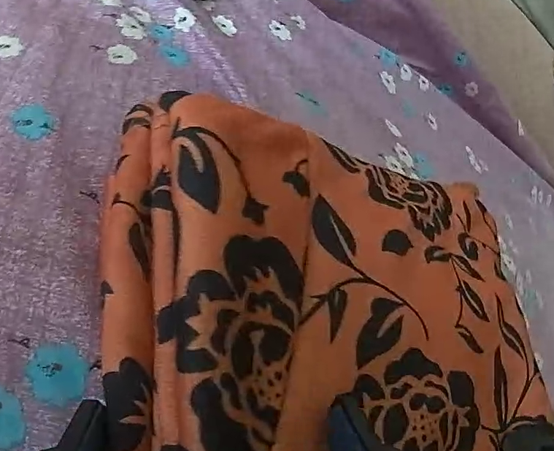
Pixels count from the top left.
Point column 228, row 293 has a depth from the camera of 11cm.
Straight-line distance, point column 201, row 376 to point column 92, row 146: 13cm.
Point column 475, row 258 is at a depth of 23cm.
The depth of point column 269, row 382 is 11cm.
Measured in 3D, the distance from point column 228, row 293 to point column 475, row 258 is 17cm.
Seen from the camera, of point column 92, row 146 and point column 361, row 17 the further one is point column 361, row 17.
